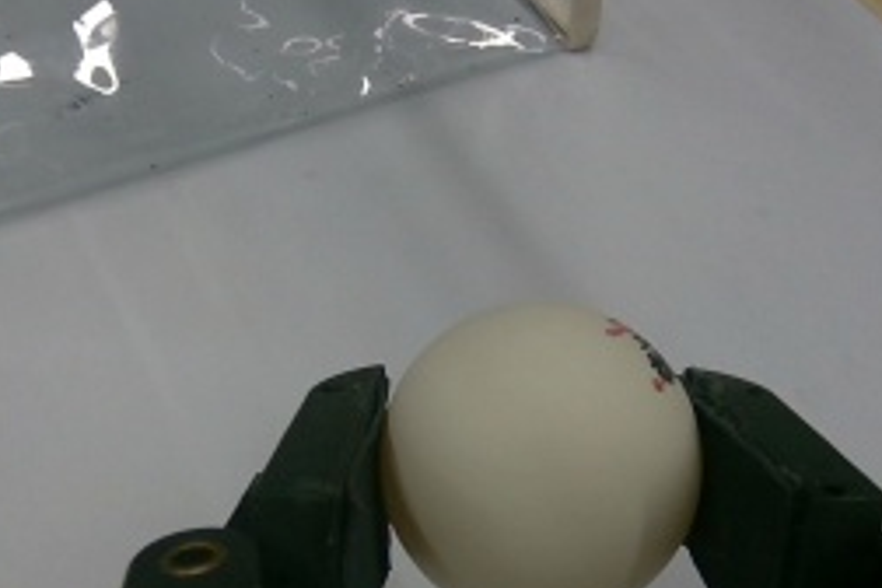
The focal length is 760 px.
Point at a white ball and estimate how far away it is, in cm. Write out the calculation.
Pixel: (540, 432)
Edge pixels: (383, 463), (698, 463)
Apparent size = 698 − 383 = 315 px
True size ≈ 3.4 cm
Depth = focal length × true size ÷ apparent size = 760 × 3.4 ÷ 315 = 8.2 cm
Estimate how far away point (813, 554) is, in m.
0.070
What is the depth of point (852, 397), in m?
0.206
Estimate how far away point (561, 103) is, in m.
0.248
